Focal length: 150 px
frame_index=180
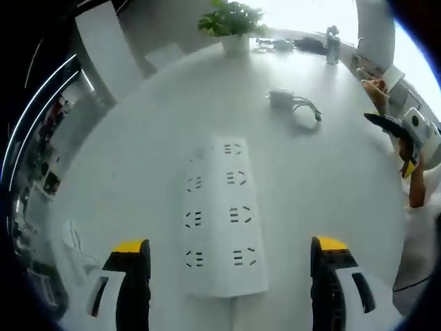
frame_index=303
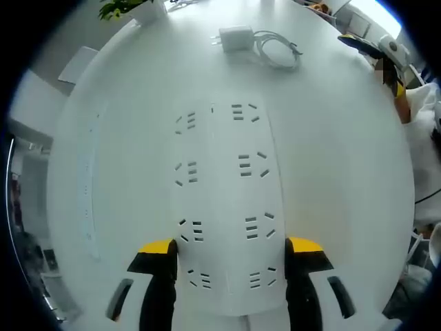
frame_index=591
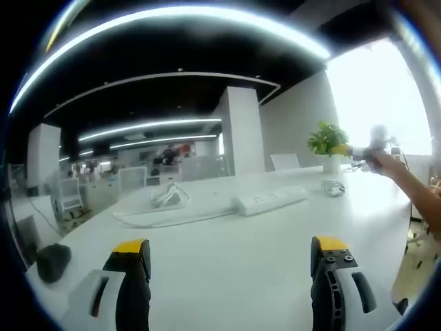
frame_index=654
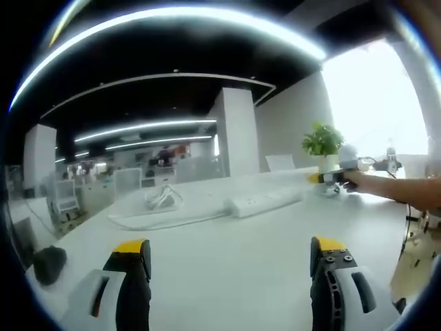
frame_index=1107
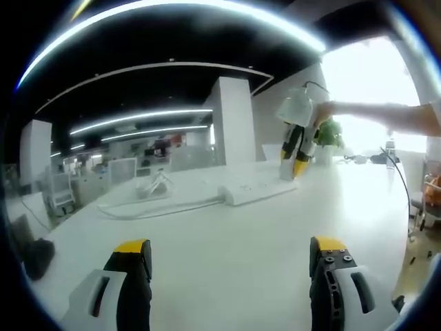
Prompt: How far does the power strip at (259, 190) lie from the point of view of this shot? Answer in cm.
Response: 30.4 cm

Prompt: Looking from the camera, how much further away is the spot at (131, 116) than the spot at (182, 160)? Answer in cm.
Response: 217.6 cm

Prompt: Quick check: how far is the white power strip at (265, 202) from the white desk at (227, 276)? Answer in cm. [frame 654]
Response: 21.2 cm

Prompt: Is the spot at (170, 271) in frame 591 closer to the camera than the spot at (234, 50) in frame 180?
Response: yes

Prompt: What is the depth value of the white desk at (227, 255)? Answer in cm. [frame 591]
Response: 17.5 cm

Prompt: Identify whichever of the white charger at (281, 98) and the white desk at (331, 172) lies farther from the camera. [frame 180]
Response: the white charger

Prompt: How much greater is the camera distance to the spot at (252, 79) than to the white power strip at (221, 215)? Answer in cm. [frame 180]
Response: 20.8 cm

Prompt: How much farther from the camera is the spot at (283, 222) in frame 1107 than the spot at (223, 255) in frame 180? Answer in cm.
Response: 7.5 cm

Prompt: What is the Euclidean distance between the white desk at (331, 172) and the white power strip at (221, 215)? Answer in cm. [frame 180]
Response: 17.8 cm

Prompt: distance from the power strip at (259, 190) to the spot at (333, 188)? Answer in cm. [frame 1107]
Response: 22.8 cm

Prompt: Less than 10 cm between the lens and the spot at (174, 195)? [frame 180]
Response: no

